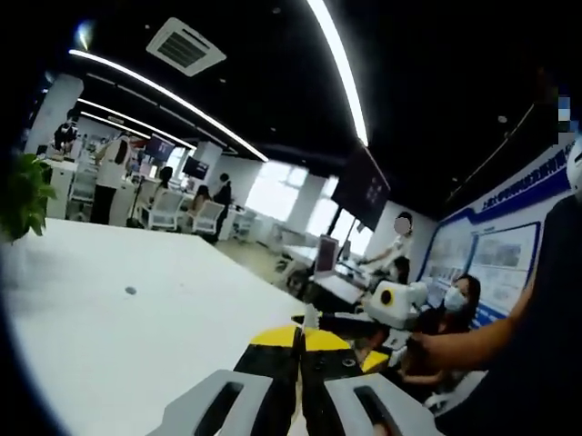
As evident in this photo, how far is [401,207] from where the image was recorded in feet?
13.778

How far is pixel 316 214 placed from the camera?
192.30 inches

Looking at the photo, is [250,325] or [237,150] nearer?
[250,325]

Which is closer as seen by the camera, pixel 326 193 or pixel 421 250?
pixel 421 250

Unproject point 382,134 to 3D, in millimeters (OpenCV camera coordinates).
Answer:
(1286, -1602, 2525)

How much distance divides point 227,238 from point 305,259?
2.682 metres

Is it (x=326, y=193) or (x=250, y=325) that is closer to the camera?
(x=250, y=325)

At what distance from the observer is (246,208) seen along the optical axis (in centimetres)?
540.2

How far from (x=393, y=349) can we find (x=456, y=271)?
8.669 ft

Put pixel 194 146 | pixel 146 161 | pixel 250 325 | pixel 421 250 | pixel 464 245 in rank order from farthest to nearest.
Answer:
pixel 194 146 → pixel 421 250 → pixel 146 161 → pixel 464 245 → pixel 250 325

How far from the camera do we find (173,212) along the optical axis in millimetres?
2262

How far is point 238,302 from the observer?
0.672 metres

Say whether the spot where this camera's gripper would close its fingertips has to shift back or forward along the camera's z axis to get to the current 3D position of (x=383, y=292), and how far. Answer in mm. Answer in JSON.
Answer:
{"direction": "forward", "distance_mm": 140}

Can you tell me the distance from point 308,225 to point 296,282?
8.575ft

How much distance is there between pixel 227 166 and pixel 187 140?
182.8cm

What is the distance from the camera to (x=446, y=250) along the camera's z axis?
102.94 inches

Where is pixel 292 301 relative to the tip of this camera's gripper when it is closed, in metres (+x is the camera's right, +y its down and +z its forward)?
(-0.037, 0.257, 0.756)

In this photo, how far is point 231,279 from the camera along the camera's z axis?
2.737 feet

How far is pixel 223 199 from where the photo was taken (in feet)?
10.555

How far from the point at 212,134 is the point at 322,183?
3.617 meters

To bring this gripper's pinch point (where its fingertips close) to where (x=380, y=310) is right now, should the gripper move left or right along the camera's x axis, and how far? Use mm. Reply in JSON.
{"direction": "right", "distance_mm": 124}

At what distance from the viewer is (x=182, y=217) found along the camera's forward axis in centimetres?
276.7

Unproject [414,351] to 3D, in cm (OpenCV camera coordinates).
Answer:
(18.1, 18.3, 22.7)

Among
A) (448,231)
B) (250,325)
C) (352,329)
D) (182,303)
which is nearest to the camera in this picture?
(352,329)

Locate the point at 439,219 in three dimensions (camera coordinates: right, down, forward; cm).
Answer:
(327.2, -40.5, 365.7)

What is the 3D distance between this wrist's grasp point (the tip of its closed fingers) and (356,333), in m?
0.209

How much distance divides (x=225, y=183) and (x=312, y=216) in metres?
2.421
